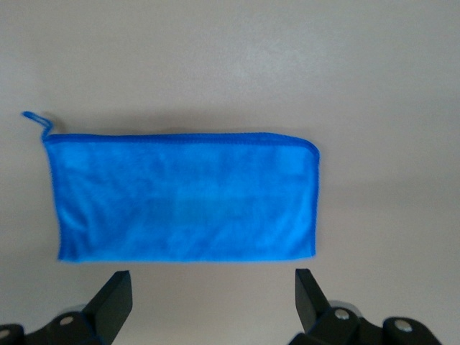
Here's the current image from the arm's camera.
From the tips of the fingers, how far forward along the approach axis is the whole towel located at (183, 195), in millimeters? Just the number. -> 146
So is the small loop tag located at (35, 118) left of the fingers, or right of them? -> left
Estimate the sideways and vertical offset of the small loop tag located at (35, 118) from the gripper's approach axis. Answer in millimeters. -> 188 left / 102 up
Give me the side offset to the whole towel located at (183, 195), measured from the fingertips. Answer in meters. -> 0.041 left
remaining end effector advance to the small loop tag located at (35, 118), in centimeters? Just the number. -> 13.1
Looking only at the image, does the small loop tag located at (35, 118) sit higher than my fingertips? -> yes
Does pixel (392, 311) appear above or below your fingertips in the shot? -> below
